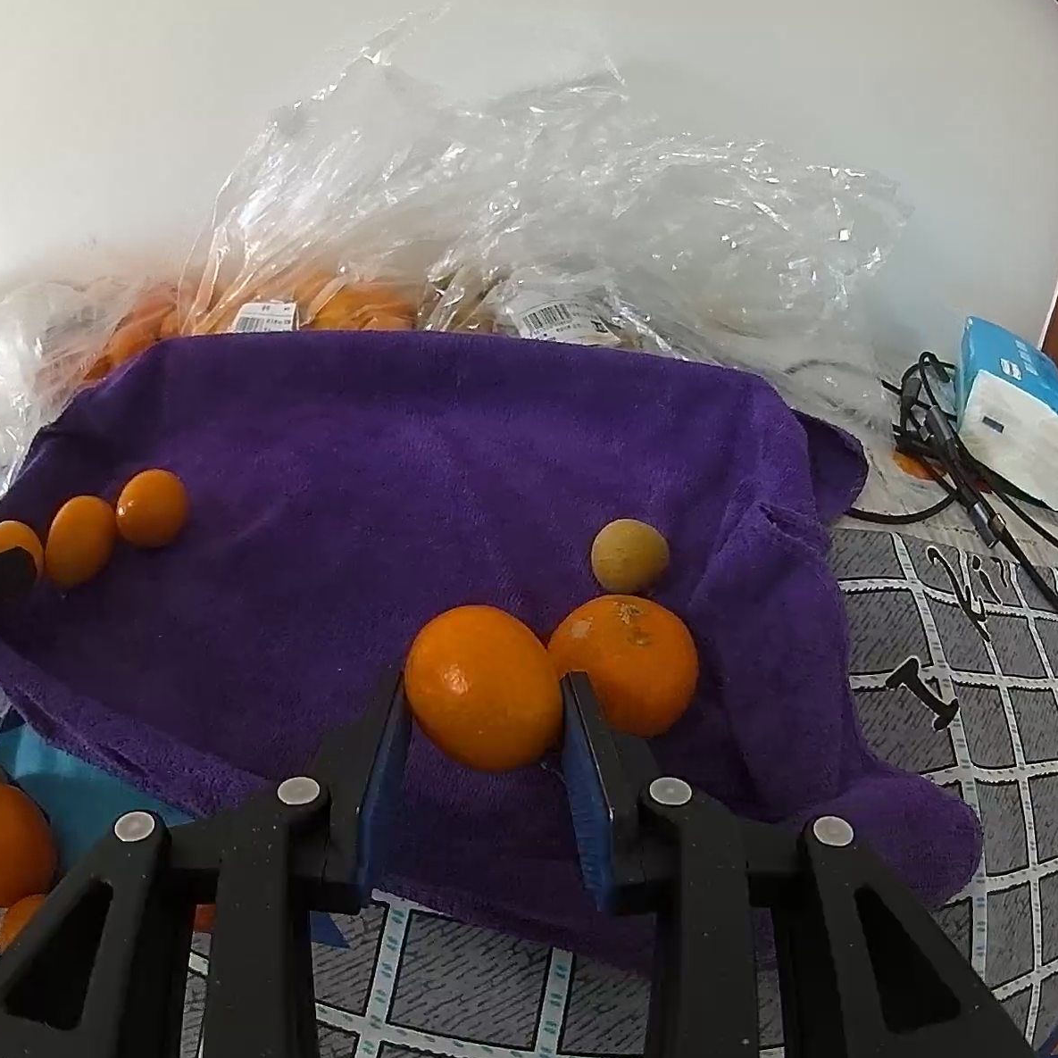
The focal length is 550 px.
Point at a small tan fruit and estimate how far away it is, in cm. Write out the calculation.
Pixel: (630, 555)
Opposite edges: (590, 556), (669, 556)
Apparent size = 669 - 590 = 79 px
Physical size ≈ 2.5 cm
Depth = focal length · physical size / apparent size = 550 · 2.5 / 79 = 17.4 cm
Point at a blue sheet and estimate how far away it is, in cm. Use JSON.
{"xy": [64, 788], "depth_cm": 13.5}
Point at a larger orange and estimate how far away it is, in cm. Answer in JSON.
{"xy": [483, 685], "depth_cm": 10.1}
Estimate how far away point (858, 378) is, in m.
0.253
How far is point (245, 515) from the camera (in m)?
0.211
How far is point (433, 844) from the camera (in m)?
0.125
